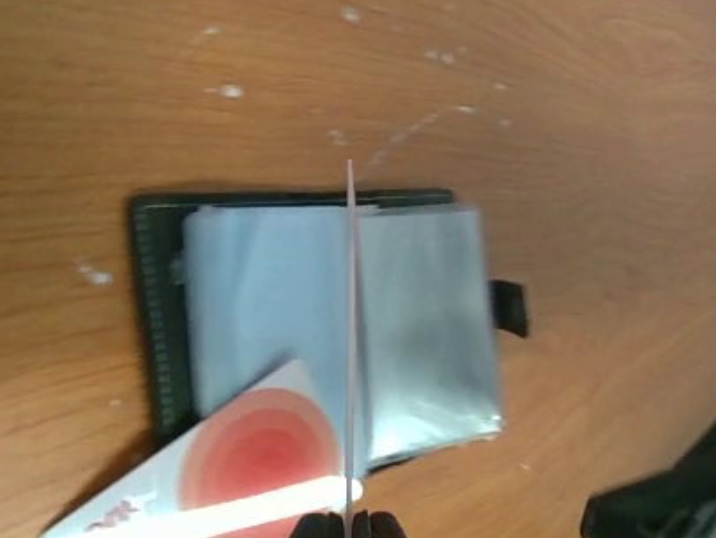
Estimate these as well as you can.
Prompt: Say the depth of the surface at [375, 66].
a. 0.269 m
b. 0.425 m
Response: a.

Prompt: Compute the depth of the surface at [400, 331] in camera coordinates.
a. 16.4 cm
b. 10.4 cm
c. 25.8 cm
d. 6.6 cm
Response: c.

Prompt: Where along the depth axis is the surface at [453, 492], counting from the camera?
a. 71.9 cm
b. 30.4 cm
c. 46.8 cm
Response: b.

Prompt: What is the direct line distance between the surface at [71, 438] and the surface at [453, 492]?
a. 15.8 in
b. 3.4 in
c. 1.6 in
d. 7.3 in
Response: d.

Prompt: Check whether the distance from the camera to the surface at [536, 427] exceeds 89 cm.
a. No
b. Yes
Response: a.

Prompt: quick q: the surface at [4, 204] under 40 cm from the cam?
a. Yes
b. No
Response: a.

